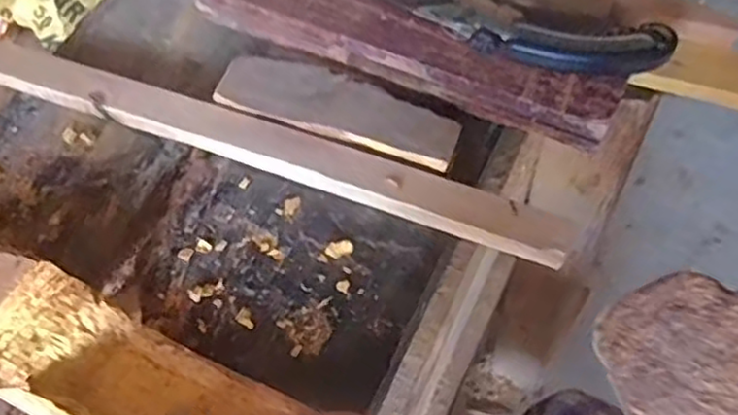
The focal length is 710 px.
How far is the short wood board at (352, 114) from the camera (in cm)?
56.9
